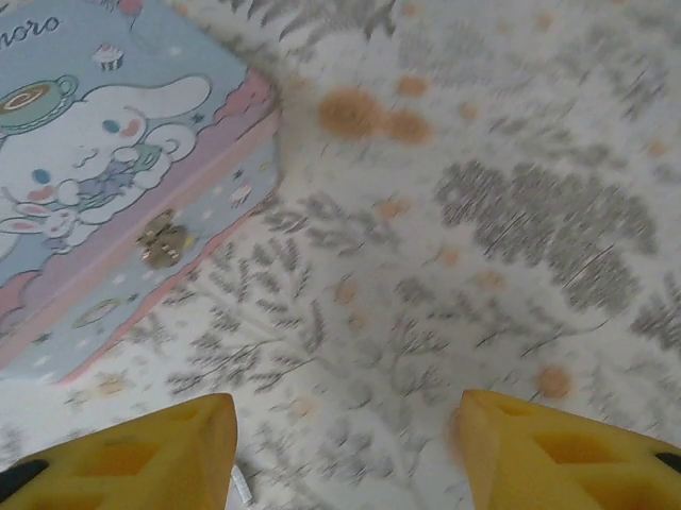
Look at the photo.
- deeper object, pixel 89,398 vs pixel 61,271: Pixel 89,398
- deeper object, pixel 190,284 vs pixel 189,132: Pixel 190,284
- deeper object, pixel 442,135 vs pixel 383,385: Pixel 442,135
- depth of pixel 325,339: 23.0 centimeters
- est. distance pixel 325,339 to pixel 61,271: 12.8 centimeters
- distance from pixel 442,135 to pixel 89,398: 26.6 centimeters
